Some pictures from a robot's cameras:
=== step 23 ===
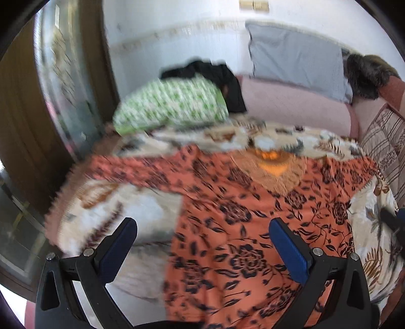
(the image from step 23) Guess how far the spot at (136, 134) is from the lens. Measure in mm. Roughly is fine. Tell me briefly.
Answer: Roughly 658 mm from the viewpoint.
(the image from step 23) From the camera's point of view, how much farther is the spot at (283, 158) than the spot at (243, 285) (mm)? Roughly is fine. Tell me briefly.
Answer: 244 mm behind.
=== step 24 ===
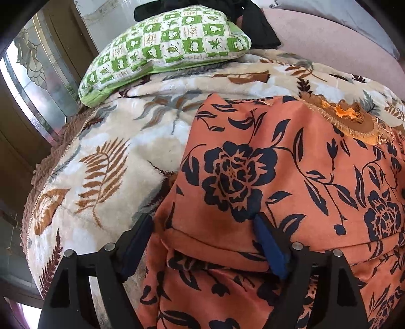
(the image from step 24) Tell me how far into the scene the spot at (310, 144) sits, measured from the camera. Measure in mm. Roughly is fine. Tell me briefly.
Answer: Roughly 117 mm from the viewpoint.
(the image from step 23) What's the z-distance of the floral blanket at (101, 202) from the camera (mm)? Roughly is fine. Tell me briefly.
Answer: Estimated at 381 mm.
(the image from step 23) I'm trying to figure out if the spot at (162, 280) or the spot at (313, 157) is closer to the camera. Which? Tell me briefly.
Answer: Closer: the spot at (162, 280)
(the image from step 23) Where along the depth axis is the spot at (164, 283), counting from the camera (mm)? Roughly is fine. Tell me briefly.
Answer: 241 mm.
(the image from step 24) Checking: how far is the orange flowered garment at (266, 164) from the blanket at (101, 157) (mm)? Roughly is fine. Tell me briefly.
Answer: About 252 mm, straight-line.
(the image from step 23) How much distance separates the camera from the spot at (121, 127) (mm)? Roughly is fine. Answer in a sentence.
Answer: That's 606 mm.
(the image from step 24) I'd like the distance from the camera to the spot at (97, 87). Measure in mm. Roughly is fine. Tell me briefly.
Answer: Maybe 311 mm.
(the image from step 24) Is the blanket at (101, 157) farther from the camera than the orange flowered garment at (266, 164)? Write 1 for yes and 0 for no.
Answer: 1
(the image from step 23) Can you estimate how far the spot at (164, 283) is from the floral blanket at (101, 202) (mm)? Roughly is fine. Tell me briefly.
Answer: Close to 290 mm.
